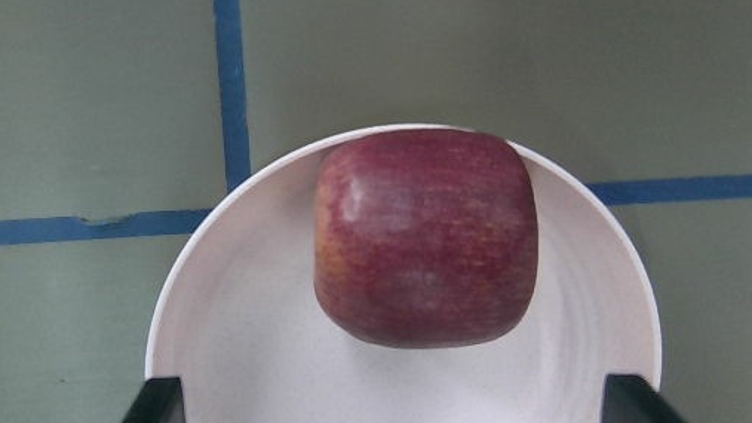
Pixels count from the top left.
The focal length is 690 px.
jaws-to-apple translation (centimeters; positive means right and up and forward)	1.2, 3.3, 5.3
